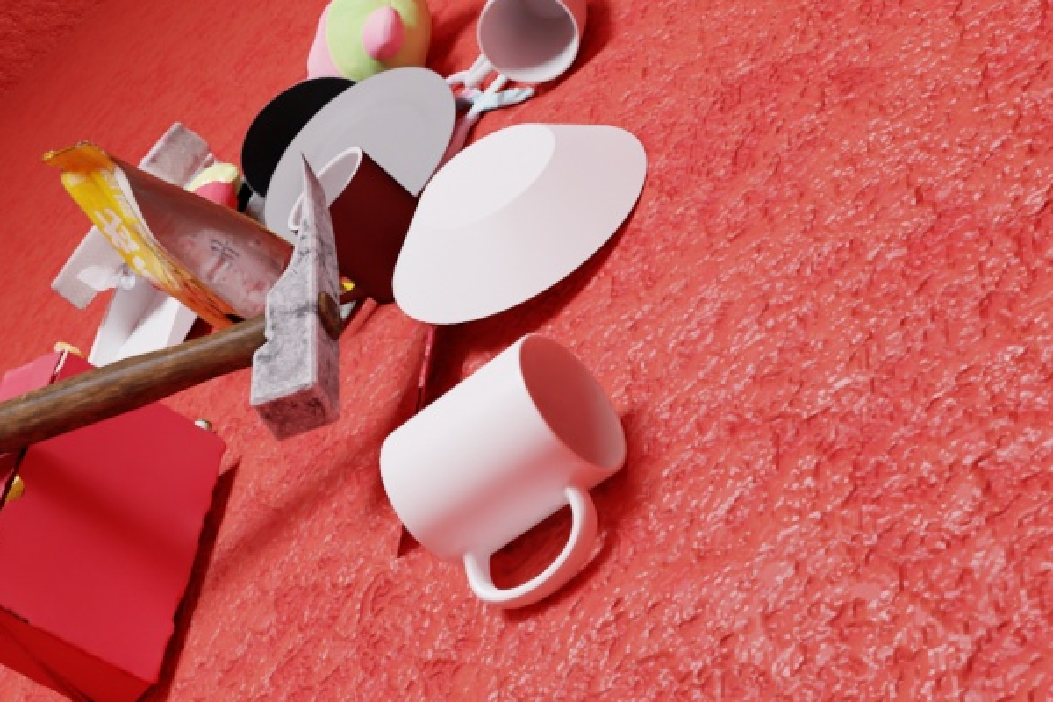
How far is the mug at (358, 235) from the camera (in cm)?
109.9
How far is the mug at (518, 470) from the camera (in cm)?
74.7
